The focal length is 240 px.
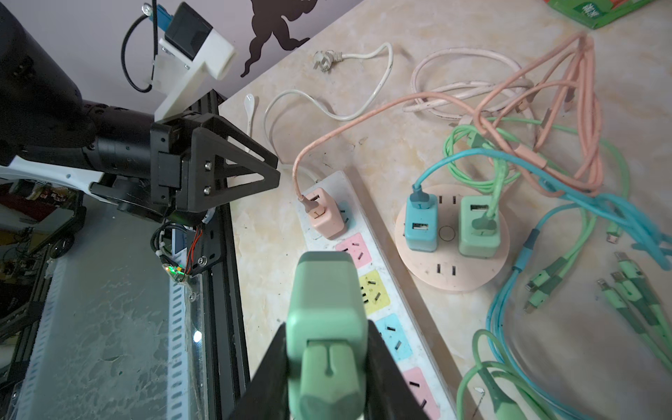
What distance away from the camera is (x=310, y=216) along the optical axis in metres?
0.25

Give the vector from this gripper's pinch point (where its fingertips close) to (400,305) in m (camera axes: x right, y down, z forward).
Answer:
(0.072, 0.045, 0.130)

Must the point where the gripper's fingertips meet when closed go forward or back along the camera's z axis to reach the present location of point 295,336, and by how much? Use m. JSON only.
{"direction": "back", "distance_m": 0.025}

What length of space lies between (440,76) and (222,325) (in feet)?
1.47

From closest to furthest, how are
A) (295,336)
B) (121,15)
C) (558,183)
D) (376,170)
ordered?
(295,336), (558,183), (376,170), (121,15)

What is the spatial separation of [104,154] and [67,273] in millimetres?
549

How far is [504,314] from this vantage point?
21.6cm

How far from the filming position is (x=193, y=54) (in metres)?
0.19

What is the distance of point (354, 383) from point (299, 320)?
21mm

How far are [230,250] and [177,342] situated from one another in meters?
0.14

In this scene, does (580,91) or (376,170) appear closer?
(580,91)

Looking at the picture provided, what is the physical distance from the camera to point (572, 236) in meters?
0.22

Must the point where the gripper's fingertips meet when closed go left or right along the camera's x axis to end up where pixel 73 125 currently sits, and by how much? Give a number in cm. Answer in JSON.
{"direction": "left", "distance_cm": 18.9}

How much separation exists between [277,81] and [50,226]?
0.65 m

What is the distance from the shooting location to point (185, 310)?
356 millimetres

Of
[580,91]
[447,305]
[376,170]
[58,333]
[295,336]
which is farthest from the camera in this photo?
[58,333]

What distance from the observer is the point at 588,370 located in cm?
18.5

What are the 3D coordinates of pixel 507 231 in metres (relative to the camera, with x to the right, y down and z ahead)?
(0.165, 0.027, 0.214)

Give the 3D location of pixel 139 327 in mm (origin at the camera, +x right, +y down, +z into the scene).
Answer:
(-302, 195, 381)

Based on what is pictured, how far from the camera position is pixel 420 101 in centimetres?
31.8

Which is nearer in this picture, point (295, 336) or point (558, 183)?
point (295, 336)

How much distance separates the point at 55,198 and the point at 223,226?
1.862ft

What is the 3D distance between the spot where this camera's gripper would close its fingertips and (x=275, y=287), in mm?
241

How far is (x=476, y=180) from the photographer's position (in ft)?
0.88

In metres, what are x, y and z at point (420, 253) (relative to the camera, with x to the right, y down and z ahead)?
(0.094, 0.050, 0.235)

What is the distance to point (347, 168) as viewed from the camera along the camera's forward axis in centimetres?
34.2

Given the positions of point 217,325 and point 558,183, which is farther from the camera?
point 217,325
